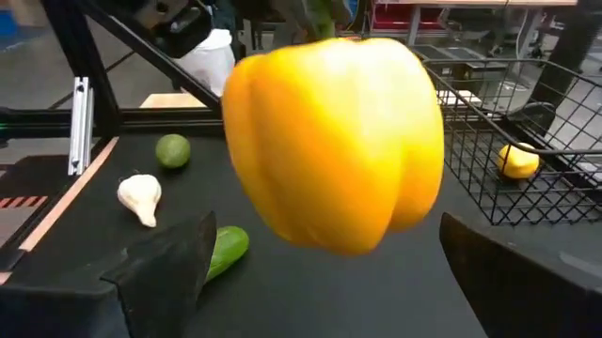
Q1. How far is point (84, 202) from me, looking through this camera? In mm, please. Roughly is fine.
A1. 396 millimetres

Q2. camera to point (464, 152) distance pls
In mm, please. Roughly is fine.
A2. 505 millimetres

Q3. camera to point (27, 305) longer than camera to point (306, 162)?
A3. nope

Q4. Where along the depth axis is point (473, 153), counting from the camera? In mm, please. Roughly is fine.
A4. 489 millimetres

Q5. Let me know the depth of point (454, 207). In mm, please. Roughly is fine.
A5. 398 millimetres

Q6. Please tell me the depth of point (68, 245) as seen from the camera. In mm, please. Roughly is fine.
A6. 340 millimetres

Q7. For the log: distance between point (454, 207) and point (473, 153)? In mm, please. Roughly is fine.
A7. 141 millimetres

